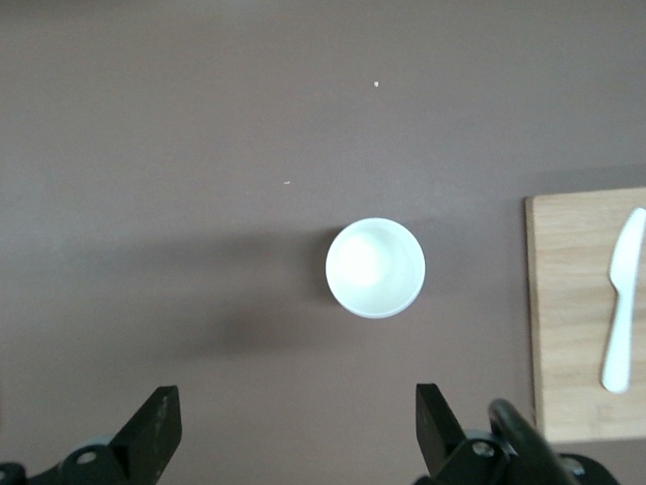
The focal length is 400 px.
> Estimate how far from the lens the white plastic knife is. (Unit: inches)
14.5
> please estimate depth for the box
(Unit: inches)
Not in this picture.
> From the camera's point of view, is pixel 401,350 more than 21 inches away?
No.
